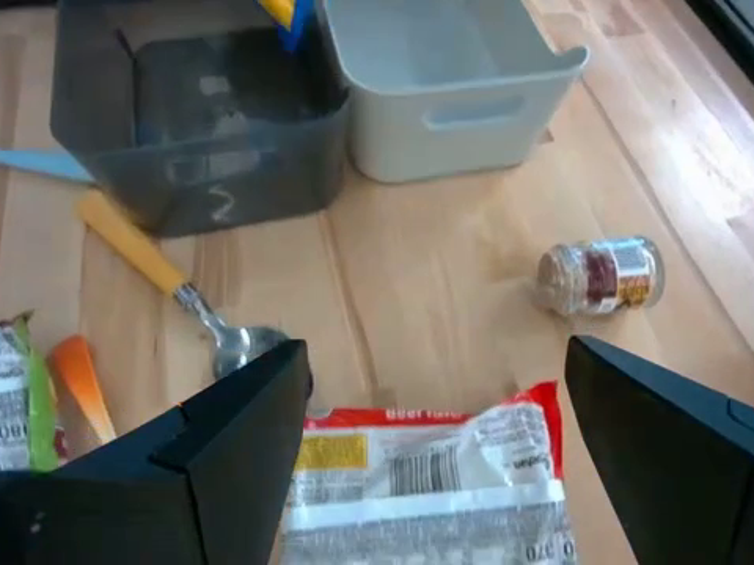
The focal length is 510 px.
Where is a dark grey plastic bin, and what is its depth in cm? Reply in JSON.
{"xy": [200, 116], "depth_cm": 34.4}
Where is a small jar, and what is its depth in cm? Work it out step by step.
Position in the image: (600, 277)
Endpoints: (536, 283), (663, 271)
Size in the image = sqrt((663 - 536)^2 + (283 - 271)^2) = 128 px
Real size ≈ 6.5 cm
Depth = focal length * real size / size in the image = 510 * 6.5 / 128 = 25.9 cm
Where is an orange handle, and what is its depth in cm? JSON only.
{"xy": [98, 212], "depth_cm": 29.8}
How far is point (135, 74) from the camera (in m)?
0.356
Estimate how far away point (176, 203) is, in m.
0.270
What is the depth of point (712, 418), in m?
0.072
